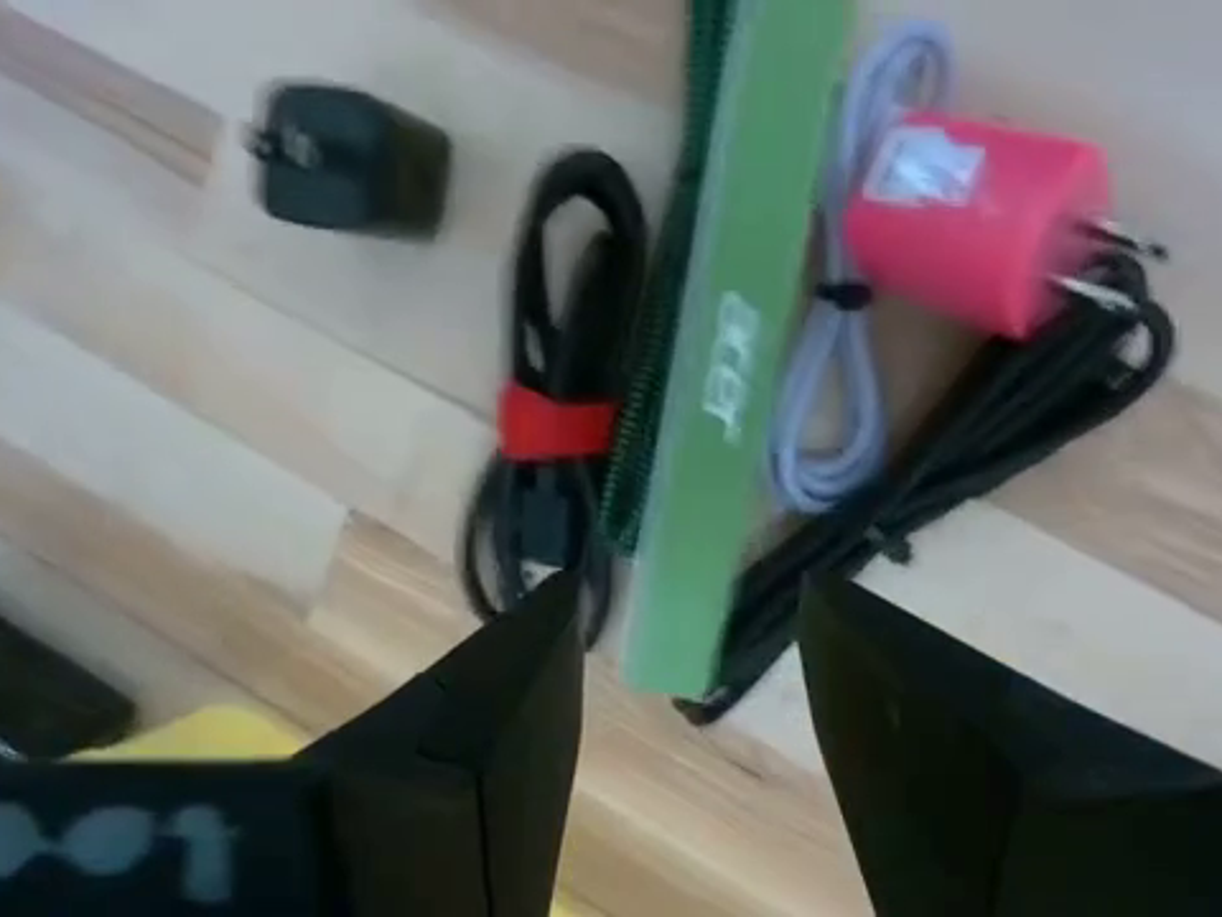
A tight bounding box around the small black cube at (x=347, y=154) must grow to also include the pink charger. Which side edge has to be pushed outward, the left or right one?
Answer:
right
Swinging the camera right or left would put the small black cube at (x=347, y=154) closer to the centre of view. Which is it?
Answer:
left
